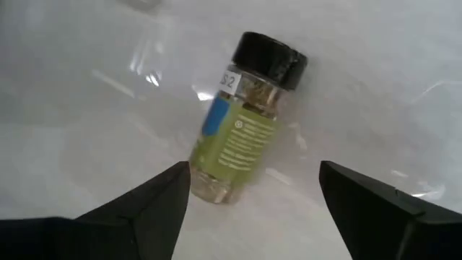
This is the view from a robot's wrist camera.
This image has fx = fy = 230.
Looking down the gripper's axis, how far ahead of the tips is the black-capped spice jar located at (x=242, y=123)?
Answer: approx. 3.5 cm
